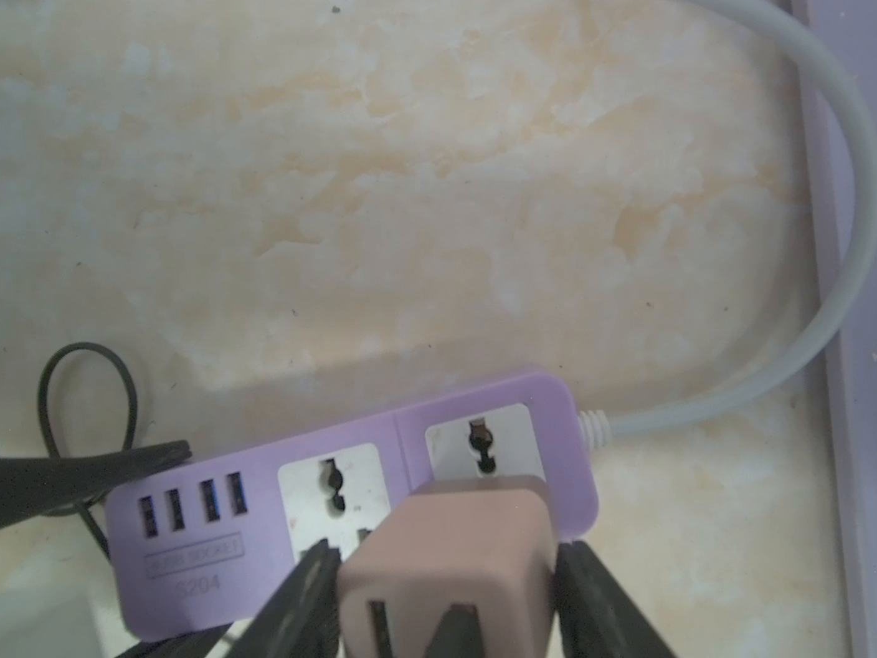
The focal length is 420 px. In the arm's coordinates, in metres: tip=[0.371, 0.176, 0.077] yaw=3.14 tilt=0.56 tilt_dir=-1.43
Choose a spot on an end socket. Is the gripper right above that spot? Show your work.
End socket: pixel (481, 441)
Where the gripper would land: (451, 534)
Gap right in the picture ≈ 0.007 m
Gap up in the picture ≈ 0.013 m
Picture right, in the arm's axes = (cos(yaw), sin(yaw)) = (cos(3.14), sin(3.14)) = (-1.000, 0.002)
Picture up, in the arm's axes = (-sin(yaw), cos(yaw)) = (-0.002, -1.000)
Move = gap right · picture right + gap up · picture up = 0.007 · (-1.000, 0.002) + 0.013 · (-0.002, -1.000) = (-0.007, -0.013) m
Goal = tip + move = (0.371, 0.176) + (-0.007, -0.013) = (0.364, 0.163) m
Length of the move = √((-0.007)² + (-0.013)²) = 0.015 m
Lined up (within 0.02 m)? 0.015 < 0.02, so yes
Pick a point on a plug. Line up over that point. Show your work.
Plug: pixel (459, 525)
Where the gripper would land: (451, 534)
Gap right in the picture ≈ 0.002 m
Gap up in the picture ≈ 0.005 m
Picture right, in the arm's axes = (cos(yaw), sin(yaw)) = (cos(3.14), sin(3.14)) = (-1.000, 0.002)
Picture up, in the arm's axes = (-sin(yaw), cos(yaw)) = (-0.002, -1.000)
Move = gap right · picture right + gap up · picture up = 0.002 · (-1.000, 0.002) + 0.005 · (-0.002, -1.000) = (-0.002, -0.005) m
Goal = tip + move = (0.371, 0.176) + (-0.002, -0.005) = (0.369, 0.171) m
Length of the move = √((-0.002)² + (-0.005)²) = 0.005 m
Lined up already (within 0.02 m)? 0.005 < 0.02, so yes
